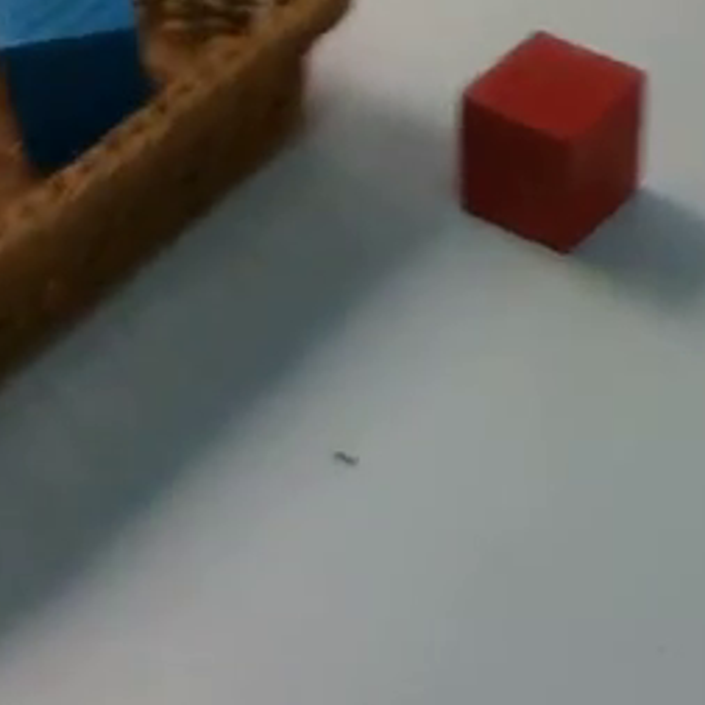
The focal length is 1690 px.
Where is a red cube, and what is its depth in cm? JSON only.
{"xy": [555, 143], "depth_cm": 58.5}
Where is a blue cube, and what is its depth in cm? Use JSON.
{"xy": [62, 51], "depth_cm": 59.7}
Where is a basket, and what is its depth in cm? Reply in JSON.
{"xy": [210, 82], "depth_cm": 57.7}
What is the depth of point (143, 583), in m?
0.511
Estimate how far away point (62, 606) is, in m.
0.505
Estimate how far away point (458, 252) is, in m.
0.618
